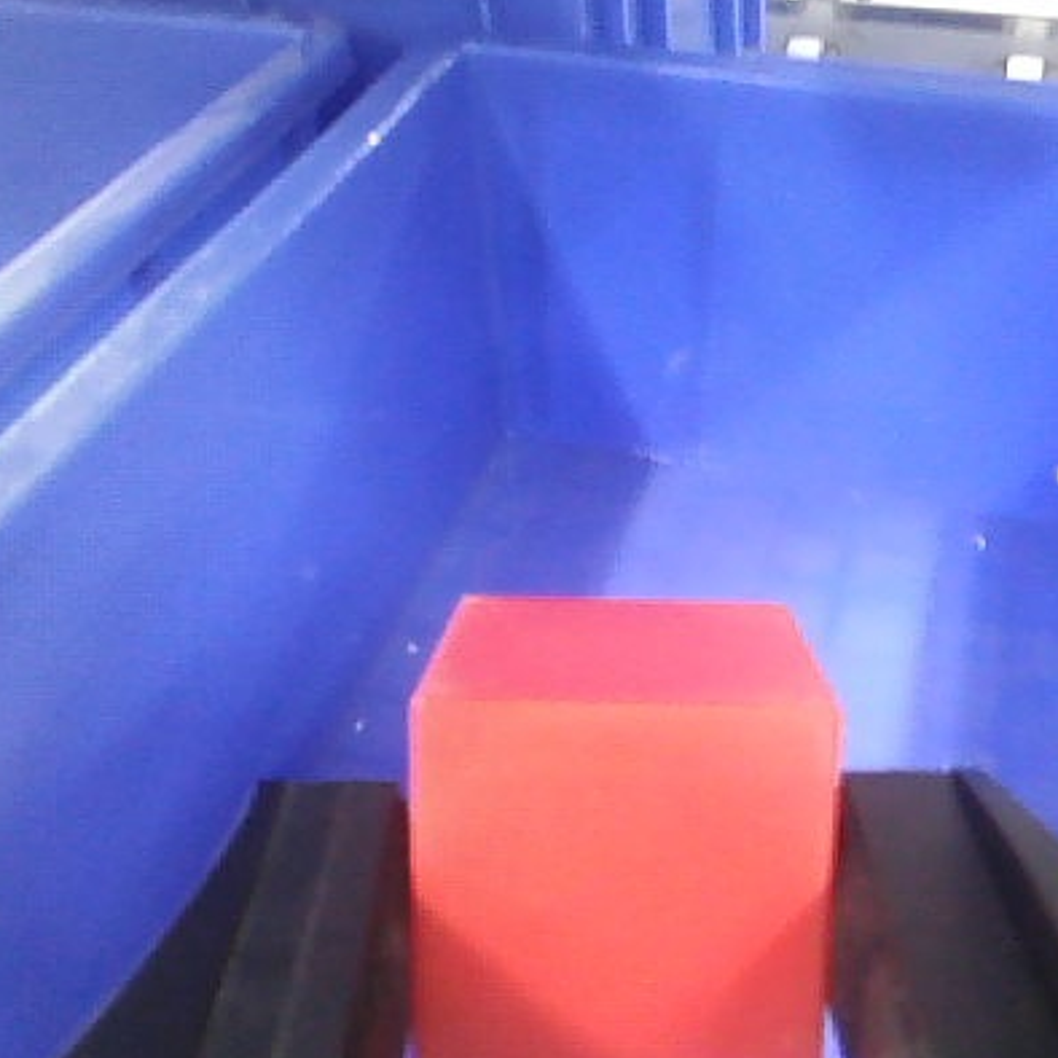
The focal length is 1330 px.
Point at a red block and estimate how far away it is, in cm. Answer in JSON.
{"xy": [629, 758], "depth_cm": 10.7}
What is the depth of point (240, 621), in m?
0.371
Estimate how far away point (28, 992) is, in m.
0.305
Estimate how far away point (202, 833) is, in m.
0.369
